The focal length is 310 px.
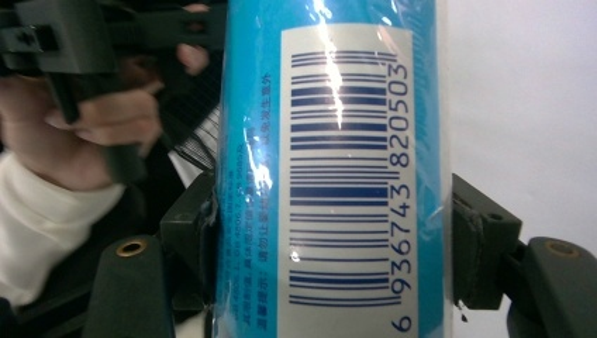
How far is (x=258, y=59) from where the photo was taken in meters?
0.07

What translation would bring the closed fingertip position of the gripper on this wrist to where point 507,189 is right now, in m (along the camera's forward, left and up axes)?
(0.078, -0.123, -0.006)

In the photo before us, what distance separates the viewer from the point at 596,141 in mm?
177

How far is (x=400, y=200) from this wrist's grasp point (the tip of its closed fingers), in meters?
0.05

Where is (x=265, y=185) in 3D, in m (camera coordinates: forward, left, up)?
(0.066, 0.007, -0.004)

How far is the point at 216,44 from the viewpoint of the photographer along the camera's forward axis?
7.44 inches

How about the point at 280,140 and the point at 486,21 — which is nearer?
the point at 280,140

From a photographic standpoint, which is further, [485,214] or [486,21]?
[486,21]

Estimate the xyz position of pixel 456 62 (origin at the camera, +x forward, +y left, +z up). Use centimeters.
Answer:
(25.7, -13.4, 8.9)

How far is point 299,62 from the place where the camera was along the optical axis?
65 millimetres

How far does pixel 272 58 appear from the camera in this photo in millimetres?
67

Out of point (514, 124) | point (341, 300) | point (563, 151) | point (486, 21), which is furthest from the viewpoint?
point (486, 21)

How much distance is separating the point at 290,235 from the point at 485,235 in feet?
0.14

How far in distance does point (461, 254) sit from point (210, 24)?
0.18 meters

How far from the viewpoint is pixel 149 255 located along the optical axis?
63mm

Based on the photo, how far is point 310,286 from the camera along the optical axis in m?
0.06

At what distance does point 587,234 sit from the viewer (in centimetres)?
16.0

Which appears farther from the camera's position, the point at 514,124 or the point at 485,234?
the point at 514,124

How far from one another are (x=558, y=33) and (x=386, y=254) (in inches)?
10.20

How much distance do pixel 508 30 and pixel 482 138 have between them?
4.01 inches

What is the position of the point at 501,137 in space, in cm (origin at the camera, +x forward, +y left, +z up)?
(20.8, -13.9, 2.1)

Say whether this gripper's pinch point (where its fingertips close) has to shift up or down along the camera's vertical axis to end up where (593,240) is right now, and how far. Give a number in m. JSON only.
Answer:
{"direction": "down", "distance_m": 0.030}

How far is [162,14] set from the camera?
0.18m

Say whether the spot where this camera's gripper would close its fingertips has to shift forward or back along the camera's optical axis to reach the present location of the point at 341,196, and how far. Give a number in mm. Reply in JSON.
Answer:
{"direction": "back", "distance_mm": 50}

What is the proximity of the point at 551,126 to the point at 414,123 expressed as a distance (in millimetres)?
188

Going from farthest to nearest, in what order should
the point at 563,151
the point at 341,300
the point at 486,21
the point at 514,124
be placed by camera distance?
the point at 486,21 → the point at 514,124 → the point at 563,151 → the point at 341,300

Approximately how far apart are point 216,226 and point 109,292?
1.03 inches
